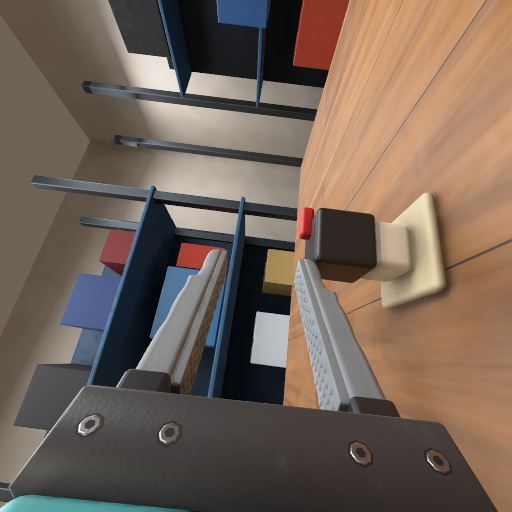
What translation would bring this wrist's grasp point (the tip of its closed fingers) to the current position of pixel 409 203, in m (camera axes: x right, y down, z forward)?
(0.112, -0.046, 0.031)

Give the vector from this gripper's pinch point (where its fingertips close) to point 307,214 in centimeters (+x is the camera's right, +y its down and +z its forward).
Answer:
(3.4, -3.7, 2.4)

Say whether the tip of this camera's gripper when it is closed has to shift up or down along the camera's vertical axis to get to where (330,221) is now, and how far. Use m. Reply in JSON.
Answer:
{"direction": "up", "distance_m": 0.029}

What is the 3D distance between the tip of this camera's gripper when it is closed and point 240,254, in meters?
1.648

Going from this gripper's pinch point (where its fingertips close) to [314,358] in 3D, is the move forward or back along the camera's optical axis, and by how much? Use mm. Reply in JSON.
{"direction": "back", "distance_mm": 66}

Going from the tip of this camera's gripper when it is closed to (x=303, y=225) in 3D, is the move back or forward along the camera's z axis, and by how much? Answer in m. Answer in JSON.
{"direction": "forward", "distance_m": 0.020}

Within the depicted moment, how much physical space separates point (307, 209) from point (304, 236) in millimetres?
21

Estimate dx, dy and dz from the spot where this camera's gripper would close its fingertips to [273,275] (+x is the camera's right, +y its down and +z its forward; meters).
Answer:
(0.103, 0.112, 1.435)

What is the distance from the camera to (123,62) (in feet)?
6.960

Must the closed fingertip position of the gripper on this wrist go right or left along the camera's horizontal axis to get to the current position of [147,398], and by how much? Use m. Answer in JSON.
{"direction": "left", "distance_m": 0.027}

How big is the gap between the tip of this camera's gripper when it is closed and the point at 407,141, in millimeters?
162

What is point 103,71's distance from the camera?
2.213 m

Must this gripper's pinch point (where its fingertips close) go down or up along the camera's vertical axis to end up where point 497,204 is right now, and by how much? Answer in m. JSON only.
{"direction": "up", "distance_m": 0.031}

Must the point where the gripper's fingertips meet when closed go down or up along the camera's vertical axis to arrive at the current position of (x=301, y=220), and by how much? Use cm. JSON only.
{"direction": "up", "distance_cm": 3.2}

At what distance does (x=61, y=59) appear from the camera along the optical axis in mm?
2161

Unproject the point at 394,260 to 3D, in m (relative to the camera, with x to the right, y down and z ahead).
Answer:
(0.088, 0.003, 0.168)

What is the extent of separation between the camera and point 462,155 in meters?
0.151

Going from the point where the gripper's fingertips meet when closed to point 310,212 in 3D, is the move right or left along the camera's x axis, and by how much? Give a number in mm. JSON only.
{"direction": "right", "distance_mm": 36}
